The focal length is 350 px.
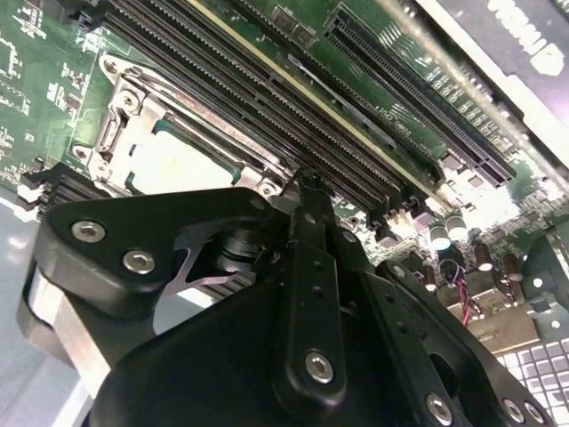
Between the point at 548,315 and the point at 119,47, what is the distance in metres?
0.211

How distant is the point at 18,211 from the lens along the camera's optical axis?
7.43 inches

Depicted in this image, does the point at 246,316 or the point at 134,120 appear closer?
the point at 246,316

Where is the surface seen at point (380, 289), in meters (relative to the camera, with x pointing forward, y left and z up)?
(0.092, -0.026, -0.020)

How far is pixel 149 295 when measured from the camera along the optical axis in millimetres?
68

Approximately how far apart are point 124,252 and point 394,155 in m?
0.106

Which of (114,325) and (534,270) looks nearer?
(114,325)

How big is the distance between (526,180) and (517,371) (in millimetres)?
84

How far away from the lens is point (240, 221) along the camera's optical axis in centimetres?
10.3

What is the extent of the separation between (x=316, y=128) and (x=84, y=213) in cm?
9.5

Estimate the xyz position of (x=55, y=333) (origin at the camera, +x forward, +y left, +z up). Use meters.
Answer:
(0.075, 0.049, -0.026)

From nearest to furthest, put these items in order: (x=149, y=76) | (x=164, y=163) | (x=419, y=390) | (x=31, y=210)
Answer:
(x=419, y=390), (x=149, y=76), (x=164, y=163), (x=31, y=210)

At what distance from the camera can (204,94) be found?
0.140m

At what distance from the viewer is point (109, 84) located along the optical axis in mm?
146

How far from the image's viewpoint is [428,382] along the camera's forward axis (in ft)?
0.225

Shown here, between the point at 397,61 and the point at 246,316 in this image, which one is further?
the point at 397,61

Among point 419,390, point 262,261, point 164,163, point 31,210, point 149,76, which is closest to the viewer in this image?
point 419,390

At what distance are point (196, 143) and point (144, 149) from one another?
2.6 cm

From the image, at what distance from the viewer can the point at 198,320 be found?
70mm

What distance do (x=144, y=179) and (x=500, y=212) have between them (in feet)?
0.538

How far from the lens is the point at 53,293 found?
0.069m

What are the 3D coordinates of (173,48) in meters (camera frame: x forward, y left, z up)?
(0.129, 0.040, 0.060)

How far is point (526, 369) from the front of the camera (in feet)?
0.496
